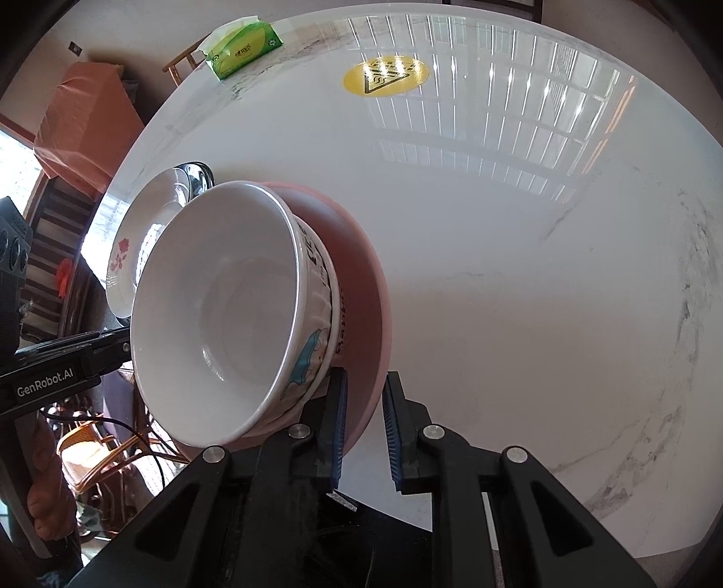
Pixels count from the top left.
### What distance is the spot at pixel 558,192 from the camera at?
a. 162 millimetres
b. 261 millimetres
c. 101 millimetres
a

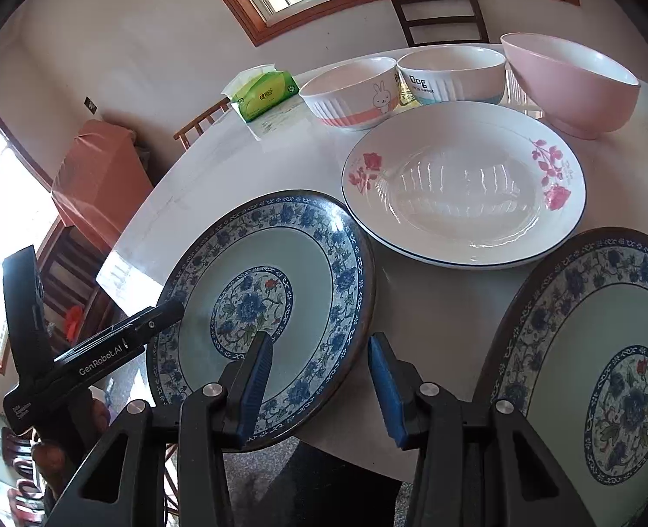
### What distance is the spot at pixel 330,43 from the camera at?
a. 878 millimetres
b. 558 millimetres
a

